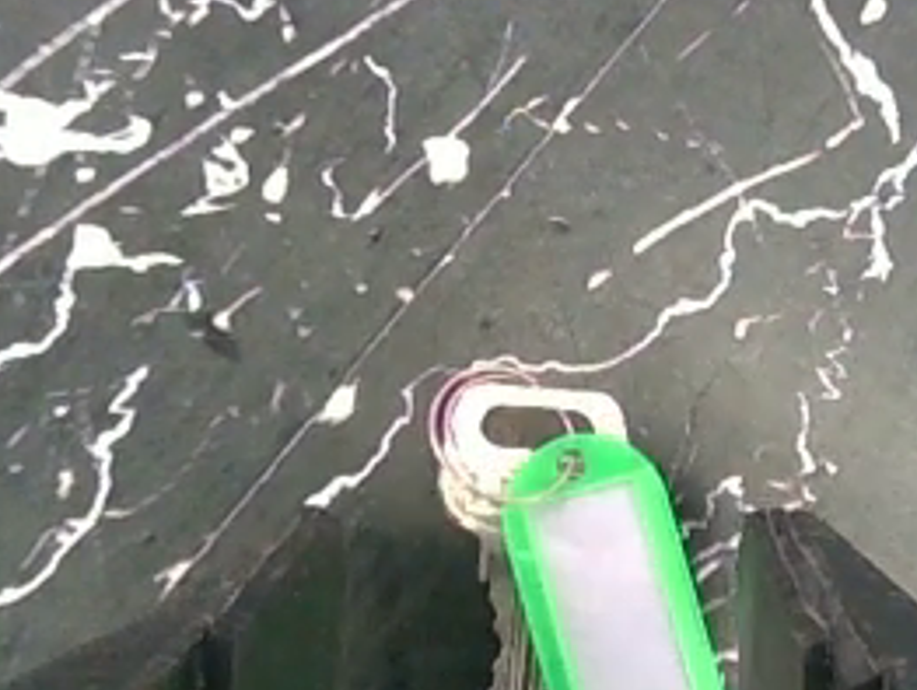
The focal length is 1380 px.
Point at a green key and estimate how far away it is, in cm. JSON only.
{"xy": [593, 537], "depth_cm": 17.8}
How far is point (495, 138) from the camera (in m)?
0.188
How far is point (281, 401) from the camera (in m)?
0.183
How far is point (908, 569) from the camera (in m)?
0.184
